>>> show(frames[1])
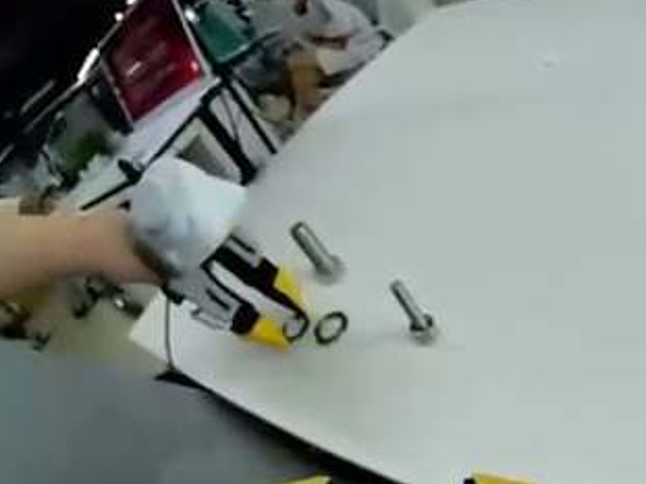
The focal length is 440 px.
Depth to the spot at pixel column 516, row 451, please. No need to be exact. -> 22cm
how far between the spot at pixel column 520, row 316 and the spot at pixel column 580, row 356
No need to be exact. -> 6cm
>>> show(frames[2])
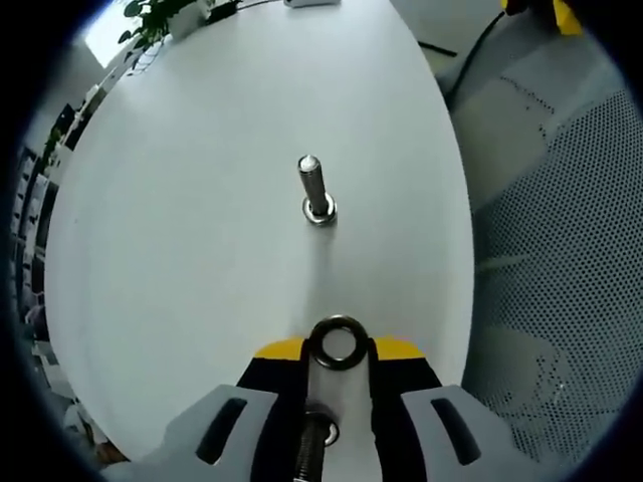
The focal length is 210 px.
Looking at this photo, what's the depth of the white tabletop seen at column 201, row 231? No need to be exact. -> 14cm
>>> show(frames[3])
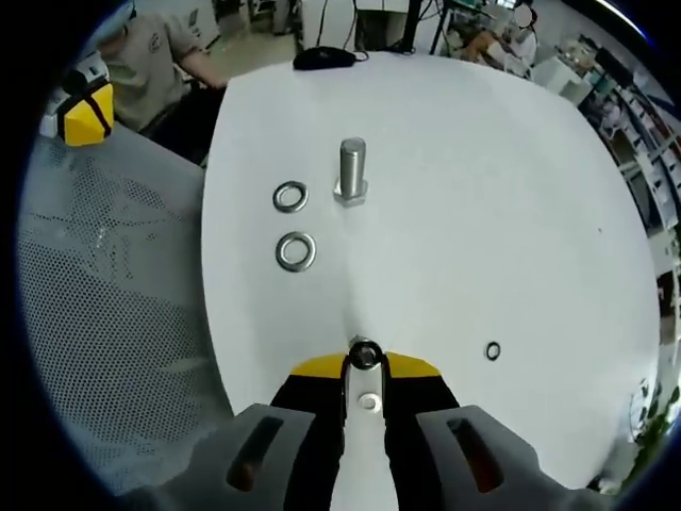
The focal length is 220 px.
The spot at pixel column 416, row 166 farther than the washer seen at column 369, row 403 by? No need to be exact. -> 7cm
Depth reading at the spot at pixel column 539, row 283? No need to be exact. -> 20cm
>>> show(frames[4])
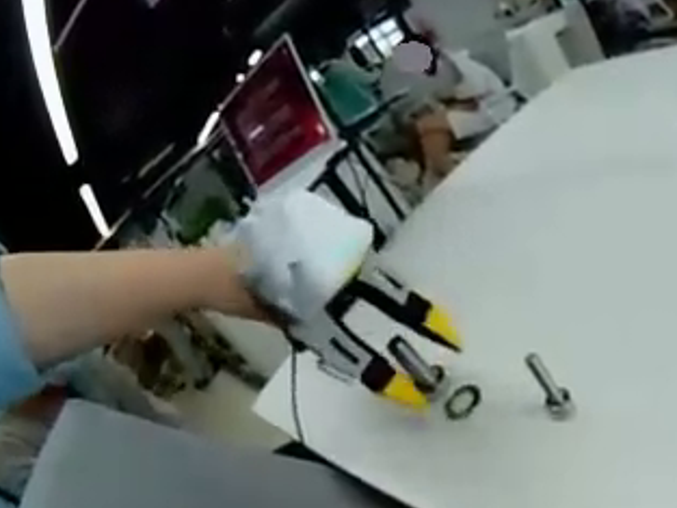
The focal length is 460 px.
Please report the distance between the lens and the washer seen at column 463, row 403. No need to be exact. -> 36cm
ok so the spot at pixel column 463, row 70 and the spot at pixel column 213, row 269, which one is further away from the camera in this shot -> The spot at pixel column 463, row 70
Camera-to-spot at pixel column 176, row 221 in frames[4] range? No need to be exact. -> 463cm
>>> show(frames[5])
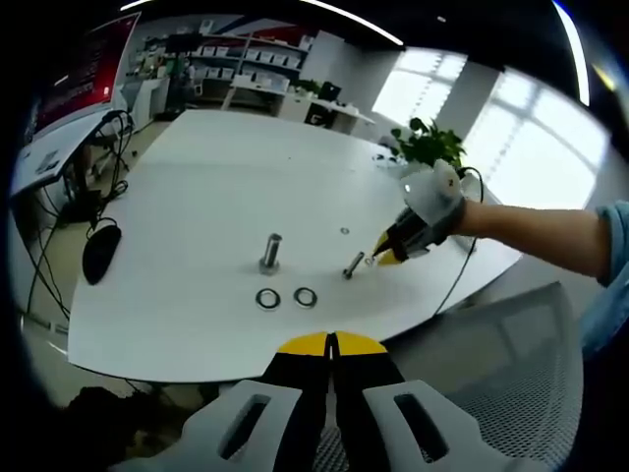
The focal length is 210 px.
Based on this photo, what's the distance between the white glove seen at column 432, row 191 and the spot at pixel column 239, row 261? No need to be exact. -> 29cm
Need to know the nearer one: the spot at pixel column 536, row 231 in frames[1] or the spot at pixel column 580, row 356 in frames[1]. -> The spot at pixel column 580, row 356 in frames[1]
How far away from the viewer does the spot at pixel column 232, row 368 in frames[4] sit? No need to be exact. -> 344cm
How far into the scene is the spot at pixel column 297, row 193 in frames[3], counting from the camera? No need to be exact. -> 21cm
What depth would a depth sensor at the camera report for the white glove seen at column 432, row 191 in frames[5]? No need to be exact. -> 22cm
